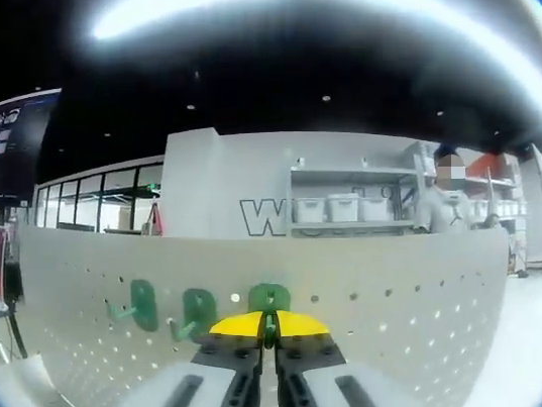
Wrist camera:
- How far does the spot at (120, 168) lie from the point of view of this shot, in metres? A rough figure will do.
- ~3.5 m
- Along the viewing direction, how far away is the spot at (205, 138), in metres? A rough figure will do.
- ~2.8 m
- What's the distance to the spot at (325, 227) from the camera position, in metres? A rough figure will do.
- ~2.0 m
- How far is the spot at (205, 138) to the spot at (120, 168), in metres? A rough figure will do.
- ~2.3 m
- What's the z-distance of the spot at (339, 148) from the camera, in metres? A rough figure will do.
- ~2.7 m
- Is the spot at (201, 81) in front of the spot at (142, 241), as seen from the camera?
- no
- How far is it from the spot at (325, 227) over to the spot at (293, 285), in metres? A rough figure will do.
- ~2.0 m
